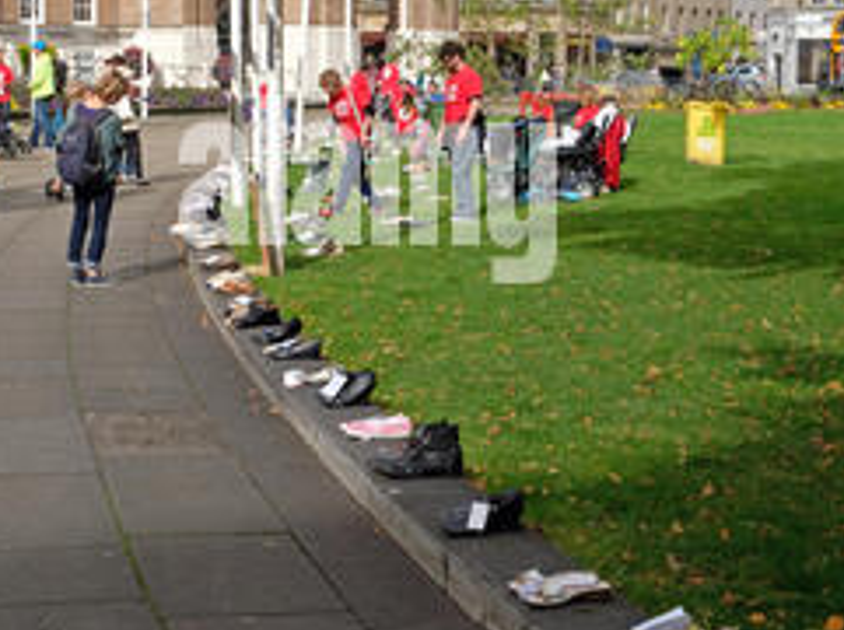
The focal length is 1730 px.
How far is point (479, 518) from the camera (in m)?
5.953
